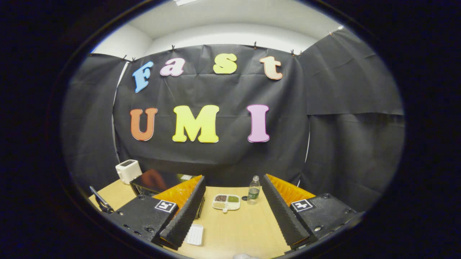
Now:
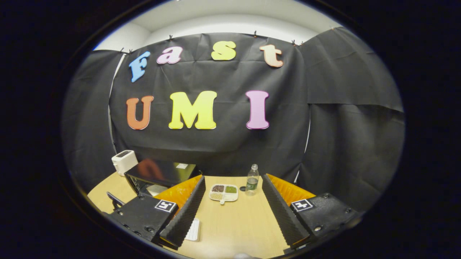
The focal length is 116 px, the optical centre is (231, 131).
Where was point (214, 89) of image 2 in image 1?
[216, 103]
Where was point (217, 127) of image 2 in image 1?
[219, 140]
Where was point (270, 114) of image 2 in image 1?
[271, 128]
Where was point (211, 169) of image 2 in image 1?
[214, 181]
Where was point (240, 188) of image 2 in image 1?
[242, 198]
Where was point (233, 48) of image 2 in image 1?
[234, 61]
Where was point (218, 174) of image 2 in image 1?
[221, 185]
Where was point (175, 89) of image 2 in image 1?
[179, 102]
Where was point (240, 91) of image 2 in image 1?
[242, 105]
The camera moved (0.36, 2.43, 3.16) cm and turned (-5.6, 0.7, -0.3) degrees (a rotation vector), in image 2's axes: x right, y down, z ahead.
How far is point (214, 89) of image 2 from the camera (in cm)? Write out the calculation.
In image 1: (216, 103)
Lens distortion: too large to triangulate
Depth: about 73.3 cm
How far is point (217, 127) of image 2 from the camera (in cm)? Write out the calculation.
In image 1: (219, 140)
Lens distortion: small
Corrected for the turn = (219, 140) rotated by (5.6, -0.7, 0.3) degrees = (218, 129)
Disparity in y = 129 - 127 = 2 px, too small to triangulate
Depth: about 75.3 cm
